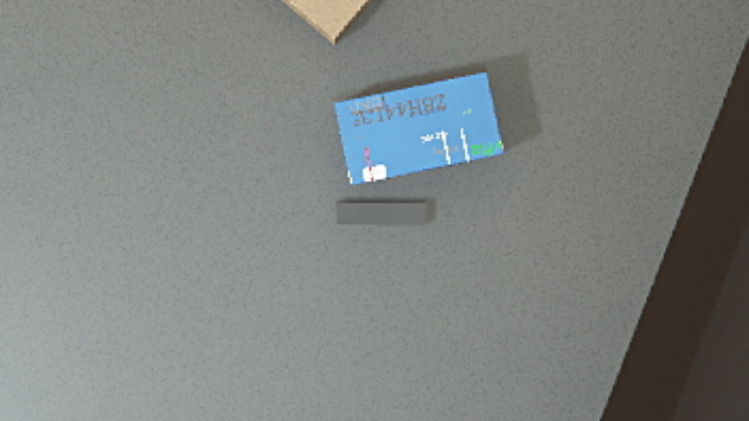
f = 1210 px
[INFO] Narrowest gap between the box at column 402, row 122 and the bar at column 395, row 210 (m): 0.015 m
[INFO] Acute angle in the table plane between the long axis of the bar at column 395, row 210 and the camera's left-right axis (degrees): 0°
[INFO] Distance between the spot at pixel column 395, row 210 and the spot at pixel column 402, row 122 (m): 0.083 m
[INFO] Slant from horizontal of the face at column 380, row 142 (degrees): 0°
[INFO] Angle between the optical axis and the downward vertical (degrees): 1°
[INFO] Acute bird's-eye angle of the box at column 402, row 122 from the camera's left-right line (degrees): 12°
